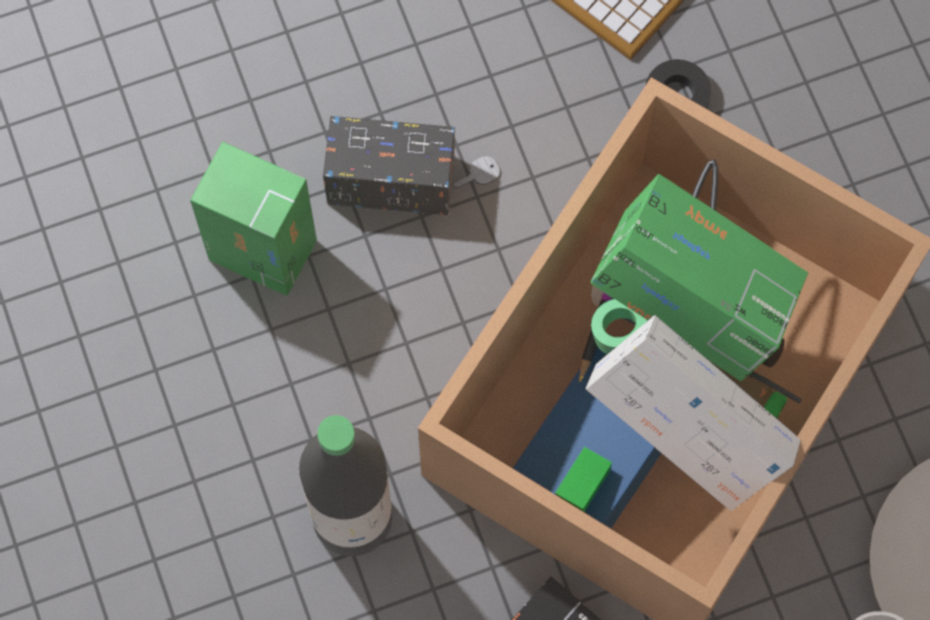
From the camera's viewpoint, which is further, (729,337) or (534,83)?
(534,83)

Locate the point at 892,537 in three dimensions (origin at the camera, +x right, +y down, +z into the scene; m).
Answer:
(0.402, 0.214, 2.150)

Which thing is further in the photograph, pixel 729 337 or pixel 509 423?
pixel 509 423

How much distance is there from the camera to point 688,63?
229.6 centimetres

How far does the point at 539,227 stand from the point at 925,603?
51.9 cm

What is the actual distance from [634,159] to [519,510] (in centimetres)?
37.6

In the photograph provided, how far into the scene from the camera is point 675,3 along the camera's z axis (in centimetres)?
232.3

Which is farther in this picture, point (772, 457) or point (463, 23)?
point (463, 23)

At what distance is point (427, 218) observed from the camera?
2264mm

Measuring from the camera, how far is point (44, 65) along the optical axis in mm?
2316

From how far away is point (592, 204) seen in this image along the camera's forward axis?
213.4 cm

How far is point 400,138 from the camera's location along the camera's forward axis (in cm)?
220.9

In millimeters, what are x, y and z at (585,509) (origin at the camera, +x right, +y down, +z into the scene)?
(110, 182, 2091)

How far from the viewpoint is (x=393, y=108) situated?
7.550 ft

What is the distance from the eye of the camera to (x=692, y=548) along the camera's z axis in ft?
7.073

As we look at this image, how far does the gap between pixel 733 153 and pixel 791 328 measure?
20.0 cm

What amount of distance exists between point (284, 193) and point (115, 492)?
1.102 feet

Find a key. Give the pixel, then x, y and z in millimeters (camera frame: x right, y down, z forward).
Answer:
(480, 171), at (16, -137, 2276)
